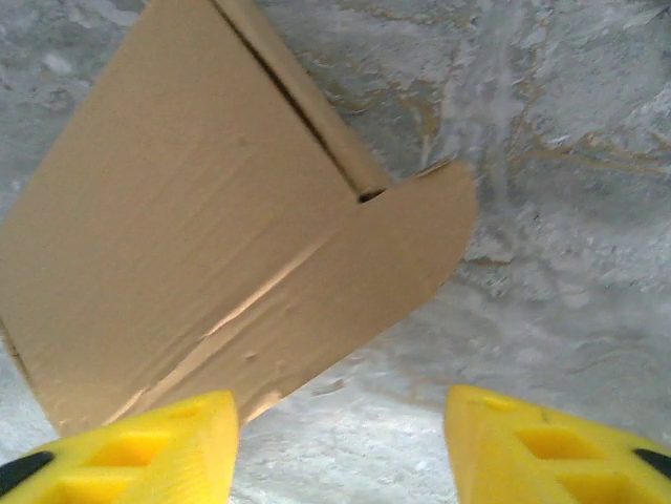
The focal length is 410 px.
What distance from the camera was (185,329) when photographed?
221mm

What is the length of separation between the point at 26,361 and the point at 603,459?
34.5 cm

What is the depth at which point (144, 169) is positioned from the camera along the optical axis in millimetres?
225

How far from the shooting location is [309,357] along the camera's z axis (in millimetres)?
192

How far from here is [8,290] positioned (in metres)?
0.29

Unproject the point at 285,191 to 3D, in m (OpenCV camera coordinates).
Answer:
(-0.024, -0.028, 0.190)

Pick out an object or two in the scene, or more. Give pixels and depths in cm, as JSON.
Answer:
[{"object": "paper box", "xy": [199, 242], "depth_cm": 21.3}]

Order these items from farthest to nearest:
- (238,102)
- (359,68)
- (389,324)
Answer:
(359,68), (238,102), (389,324)

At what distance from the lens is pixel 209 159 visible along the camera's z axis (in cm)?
20.6

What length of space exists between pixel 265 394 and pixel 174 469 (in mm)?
145

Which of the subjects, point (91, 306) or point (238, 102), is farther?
point (91, 306)

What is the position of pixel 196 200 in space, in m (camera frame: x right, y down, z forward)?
(-0.073, -0.027, 0.211)

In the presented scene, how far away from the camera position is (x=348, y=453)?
0.26 metres

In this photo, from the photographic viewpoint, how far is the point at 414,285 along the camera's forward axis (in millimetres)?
169

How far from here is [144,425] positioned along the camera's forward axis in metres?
0.07

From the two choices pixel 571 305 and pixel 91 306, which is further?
pixel 91 306

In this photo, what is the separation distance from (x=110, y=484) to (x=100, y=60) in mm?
332
